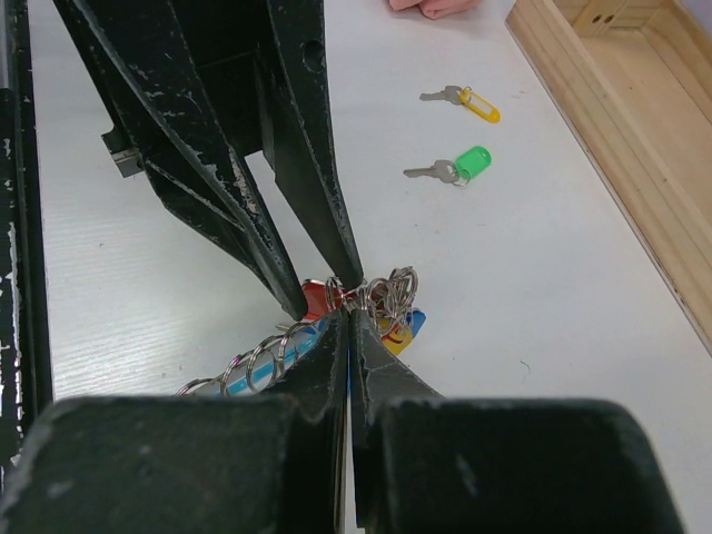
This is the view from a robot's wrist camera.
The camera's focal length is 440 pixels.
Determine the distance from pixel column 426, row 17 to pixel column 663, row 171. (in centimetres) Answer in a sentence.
The direct distance between pixel column 426, row 17 and pixel column 663, row 171 works out to 29.5 cm.

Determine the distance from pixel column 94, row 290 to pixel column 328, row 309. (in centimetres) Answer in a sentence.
The direct distance between pixel column 94, row 290 and pixel column 328, row 309 works out to 19.2 cm.

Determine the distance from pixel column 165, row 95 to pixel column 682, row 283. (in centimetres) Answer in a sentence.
The direct distance between pixel column 165, row 95 and pixel column 682, row 283 works out to 44.4 cm.

